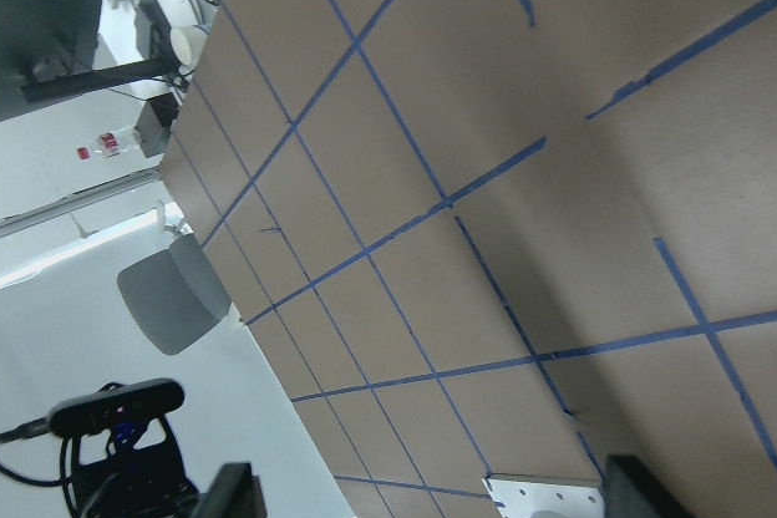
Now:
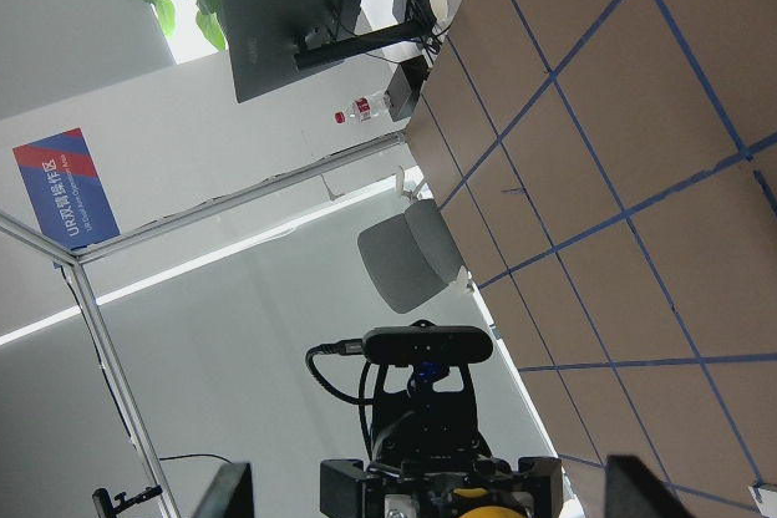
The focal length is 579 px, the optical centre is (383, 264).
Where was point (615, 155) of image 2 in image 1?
[352, 199]
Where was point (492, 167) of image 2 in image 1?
[248, 207]
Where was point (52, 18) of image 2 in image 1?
out of view
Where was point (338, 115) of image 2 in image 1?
[80, 150]
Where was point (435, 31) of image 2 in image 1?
[182, 71]
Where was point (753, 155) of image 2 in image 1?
[453, 203]
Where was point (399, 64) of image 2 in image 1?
[146, 100]
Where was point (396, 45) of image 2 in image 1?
[142, 82]
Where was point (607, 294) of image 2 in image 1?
[358, 323]
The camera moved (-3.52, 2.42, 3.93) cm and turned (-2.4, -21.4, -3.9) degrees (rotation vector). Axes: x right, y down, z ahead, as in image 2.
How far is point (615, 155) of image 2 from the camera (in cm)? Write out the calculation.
In image 1: (352, 199)
Lens distortion: small
Corrected for the turn = (352, 199) rotated by (2.4, 21.4, 3.9) degrees = (581, 176)
Parallax in x = 581 − 615 = -34 px
Pixels from centre = 581 − 383 = 198 px
Depth = (focal length × move right − pixels from centre × move ahead) ÷ parallax = (579 × (-3.52) − 198 × 3.93) ÷ (-34) = (-2038.08 − 778.14) ÷ (-34) = -2816.22 ÷ (-34) = 82.8 cm
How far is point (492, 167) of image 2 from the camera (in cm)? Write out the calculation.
In image 1: (248, 207)
Lens distortion: small
Corrected for the turn = (248, 207) rotated by (2.4, 21.4, 3.9) degrees = (472, 182)
Parallax in x = 472 − 492 = -20 px
Pixels from centre = 472 − 383 = 89 px
Depth = (focal length × move right − pixels from centre × move ahead) ÷ parallax = (579 × (-3.52) − 89 × 3.93) ÷ (-20) = (-2038.08 − 349.77) ÷ (-20) = -2387.85 ÷ (-20) = 119.4 cm
